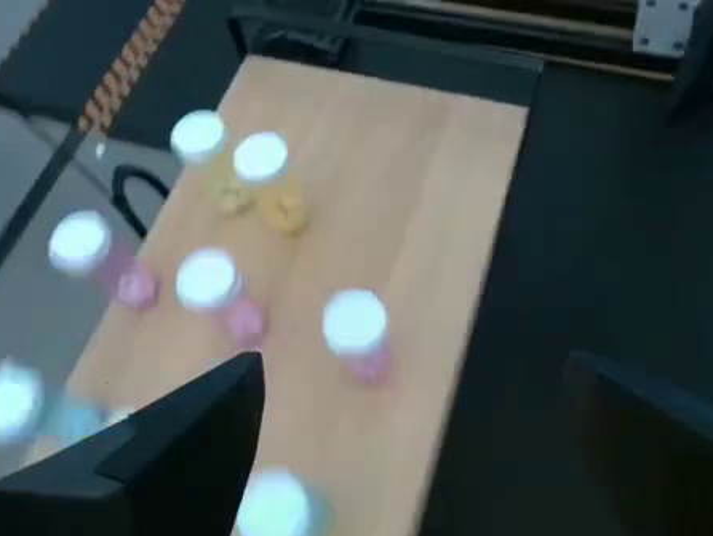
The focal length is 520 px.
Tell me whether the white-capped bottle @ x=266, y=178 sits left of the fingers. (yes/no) yes
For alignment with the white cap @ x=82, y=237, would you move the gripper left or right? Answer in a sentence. Relative to the gripper, the white cap @ x=82, y=237 is on the left.
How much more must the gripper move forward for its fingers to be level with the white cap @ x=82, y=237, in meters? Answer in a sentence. Depth-wise, along the approach, the white cap @ x=82, y=237 lies in front of the fingers by 0.137 meters.
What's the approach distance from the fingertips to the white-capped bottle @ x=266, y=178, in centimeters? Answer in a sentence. The gripper's remaining advance to be level with the white-capped bottle @ x=266, y=178 is 15.3 centimeters.
